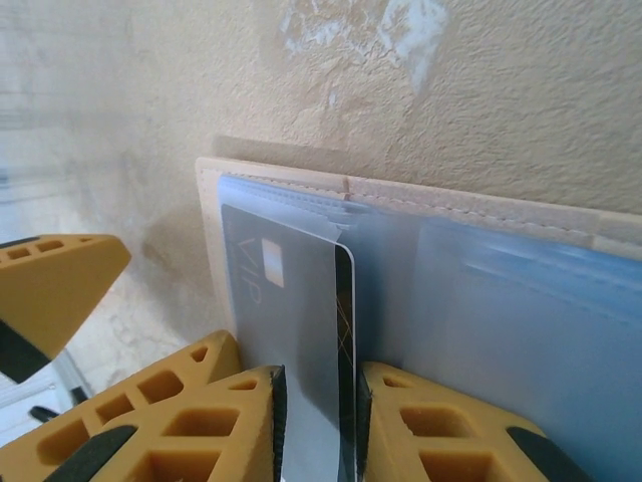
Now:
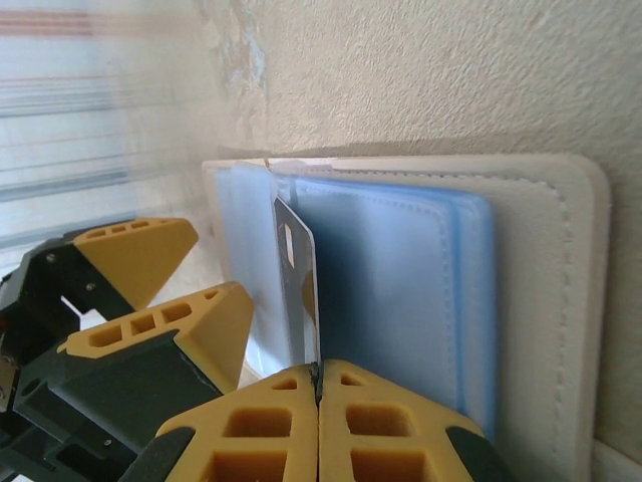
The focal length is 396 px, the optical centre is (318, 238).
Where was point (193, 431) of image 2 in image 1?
on the gripper
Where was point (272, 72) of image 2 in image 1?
[460, 50]
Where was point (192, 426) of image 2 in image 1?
on the gripper
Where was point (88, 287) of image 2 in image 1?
out of view
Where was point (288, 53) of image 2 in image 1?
[538, 25]
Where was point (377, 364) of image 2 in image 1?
moved
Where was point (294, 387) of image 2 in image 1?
on the gripper
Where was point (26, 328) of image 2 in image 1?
out of view
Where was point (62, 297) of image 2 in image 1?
out of view
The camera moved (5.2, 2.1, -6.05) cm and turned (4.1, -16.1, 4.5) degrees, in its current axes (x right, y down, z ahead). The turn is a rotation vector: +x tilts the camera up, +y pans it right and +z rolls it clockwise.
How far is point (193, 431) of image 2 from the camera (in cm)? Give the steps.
Match in image 1: it moves with the camera, so can't triangulate
Depth by eye: about 6.2 cm
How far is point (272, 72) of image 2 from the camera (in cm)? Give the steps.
Match in image 1: (460, 50)
Lens distortion: small
With the camera's turn undone = (460, 50) rotated by (-4.1, 16.1, -4.5) degrees = (578, 42)
Shift in x = 578 - 272 = 306 px
Pixels from centre = 578 - 318 = 260 px
Depth = (focal length * move right - pixels from centre * move ahead) / shift = (396 * 5.2 - 260 * (-6.05)) / 306 = (2059.2 - (-1573)) / 306 = 3632.2 / 306 = 11.9 cm
